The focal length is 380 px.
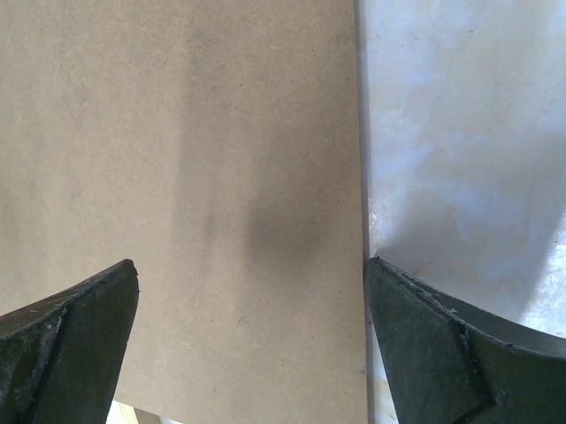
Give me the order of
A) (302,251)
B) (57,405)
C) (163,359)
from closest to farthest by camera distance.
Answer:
1. (57,405)
2. (302,251)
3. (163,359)

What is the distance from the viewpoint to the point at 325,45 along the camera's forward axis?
0.458 ft

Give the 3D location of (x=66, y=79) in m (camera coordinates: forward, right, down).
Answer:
(0.205, -0.120, -0.073)

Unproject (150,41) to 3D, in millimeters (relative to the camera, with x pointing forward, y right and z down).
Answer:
(174, -61, -79)

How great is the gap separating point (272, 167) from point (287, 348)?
0.086 meters

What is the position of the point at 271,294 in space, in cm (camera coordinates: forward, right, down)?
(17.7, -0.6, 3.8)

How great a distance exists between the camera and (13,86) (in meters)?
0.226

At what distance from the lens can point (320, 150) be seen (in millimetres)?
149

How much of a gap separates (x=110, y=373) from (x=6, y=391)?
0.051m

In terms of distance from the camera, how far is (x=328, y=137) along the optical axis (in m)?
0.147

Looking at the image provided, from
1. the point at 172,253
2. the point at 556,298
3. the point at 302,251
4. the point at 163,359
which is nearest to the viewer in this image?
the point at 556,298

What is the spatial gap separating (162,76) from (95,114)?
52mm

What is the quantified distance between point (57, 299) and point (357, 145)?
10.9 cm

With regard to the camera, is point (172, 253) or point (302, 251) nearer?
point (302, 251)

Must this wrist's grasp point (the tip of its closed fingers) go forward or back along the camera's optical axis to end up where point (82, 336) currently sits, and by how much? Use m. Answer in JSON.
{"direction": "back", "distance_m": 0.052}

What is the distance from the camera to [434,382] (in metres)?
0.095

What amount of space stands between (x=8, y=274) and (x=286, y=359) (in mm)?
240

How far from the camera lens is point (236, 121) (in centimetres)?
16.3

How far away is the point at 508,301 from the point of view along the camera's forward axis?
0.133 metres

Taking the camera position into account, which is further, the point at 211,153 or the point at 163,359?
the point at 163,359

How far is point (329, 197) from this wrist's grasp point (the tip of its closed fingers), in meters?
0.041

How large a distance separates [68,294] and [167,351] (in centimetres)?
13.5

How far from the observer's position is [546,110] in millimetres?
116

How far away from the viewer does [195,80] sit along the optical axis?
0.168m

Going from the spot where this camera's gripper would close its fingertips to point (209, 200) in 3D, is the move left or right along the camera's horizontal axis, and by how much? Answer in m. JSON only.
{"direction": "left", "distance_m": 0.023}

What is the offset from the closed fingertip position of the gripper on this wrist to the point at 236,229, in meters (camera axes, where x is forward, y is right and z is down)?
(0.029, -0.010, -0.013)
